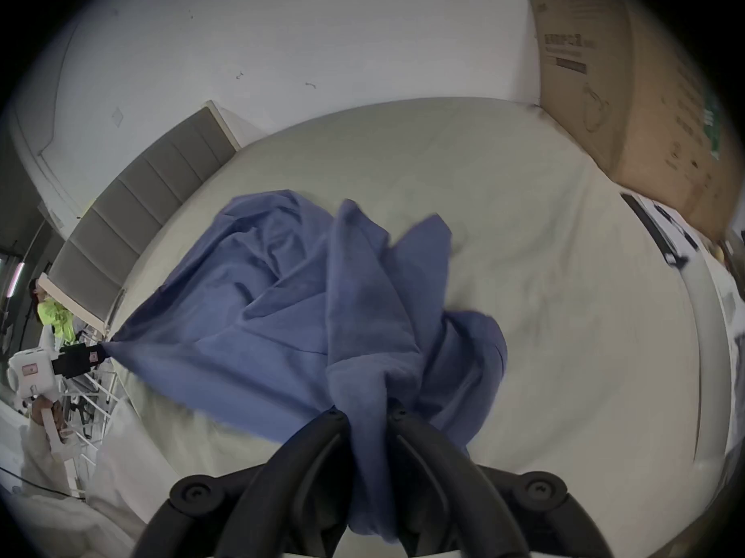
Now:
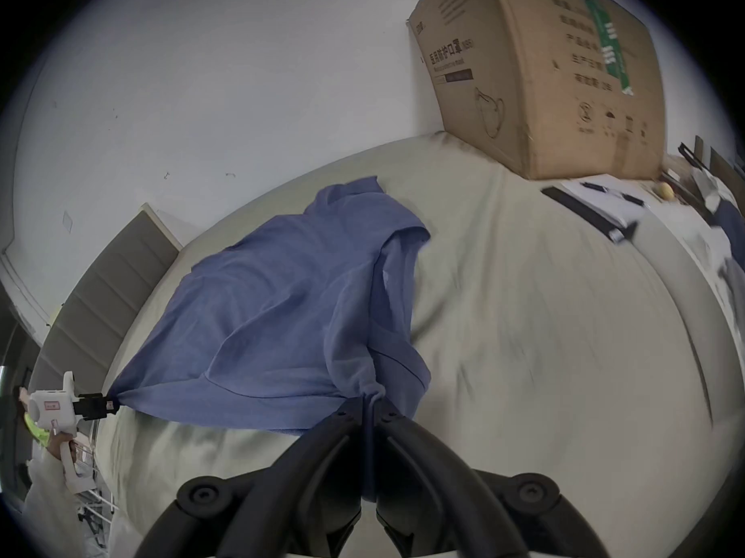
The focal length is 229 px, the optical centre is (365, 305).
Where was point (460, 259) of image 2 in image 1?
[550, 216]
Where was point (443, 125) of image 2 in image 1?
[539, 100]
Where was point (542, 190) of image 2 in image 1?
[621, 194]
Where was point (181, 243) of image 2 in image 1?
[240, 144]
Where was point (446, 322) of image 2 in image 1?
[535, 258]
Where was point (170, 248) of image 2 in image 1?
[227, 146]
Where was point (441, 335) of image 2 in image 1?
[530, 267]
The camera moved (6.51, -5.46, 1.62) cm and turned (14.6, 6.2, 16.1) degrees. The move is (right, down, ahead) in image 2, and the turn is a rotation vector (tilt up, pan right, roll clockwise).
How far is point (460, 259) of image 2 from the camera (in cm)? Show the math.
In image 1: (550, 216)
Lens distortion: too large to triangulate
Estimated depth: about 24.4 cm
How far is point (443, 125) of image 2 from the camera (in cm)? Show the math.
In image 1: (539, 100)
Lens distortion: too large to triangulate
Estimated depth: about 69.0 cm
